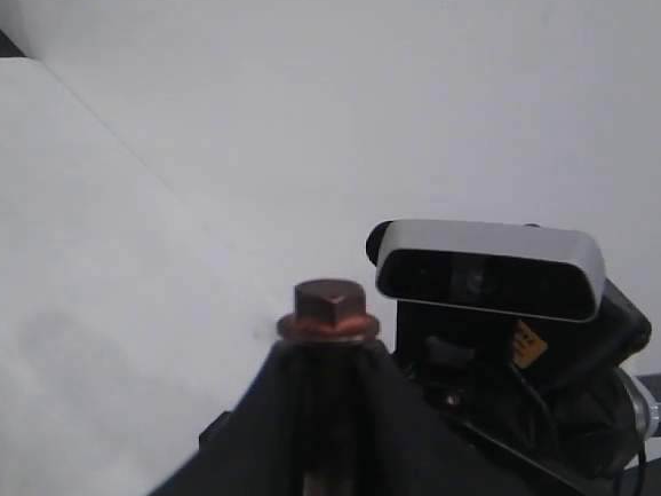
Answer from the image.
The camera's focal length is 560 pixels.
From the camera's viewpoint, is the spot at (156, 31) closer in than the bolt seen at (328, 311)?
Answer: no
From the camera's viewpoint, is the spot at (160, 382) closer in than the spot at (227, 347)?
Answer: yes
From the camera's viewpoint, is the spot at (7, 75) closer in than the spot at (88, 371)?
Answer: no
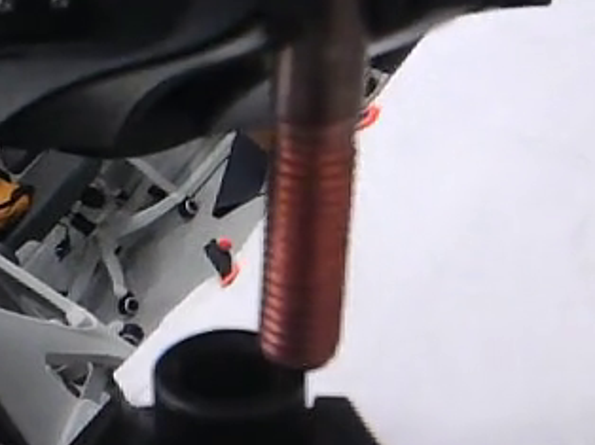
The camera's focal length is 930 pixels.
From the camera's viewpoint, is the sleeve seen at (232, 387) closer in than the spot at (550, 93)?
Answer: yes
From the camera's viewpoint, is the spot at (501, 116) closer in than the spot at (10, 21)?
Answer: no
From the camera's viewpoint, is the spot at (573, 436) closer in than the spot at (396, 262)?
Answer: yes
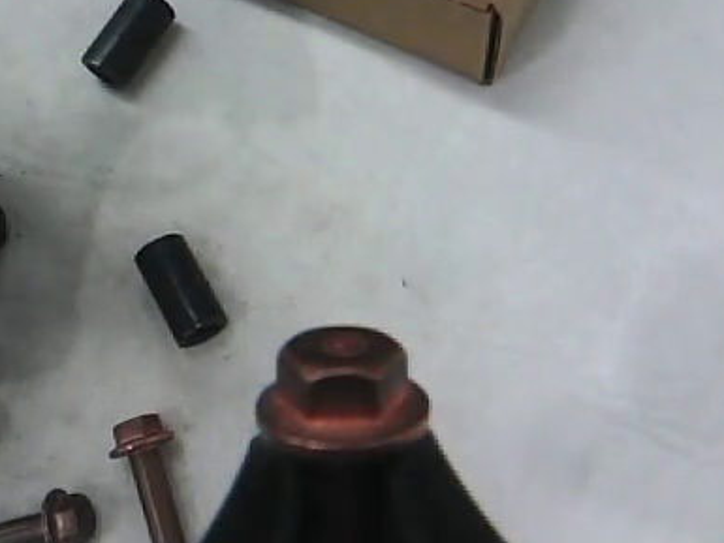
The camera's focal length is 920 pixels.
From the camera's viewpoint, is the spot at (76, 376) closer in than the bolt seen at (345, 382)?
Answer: no
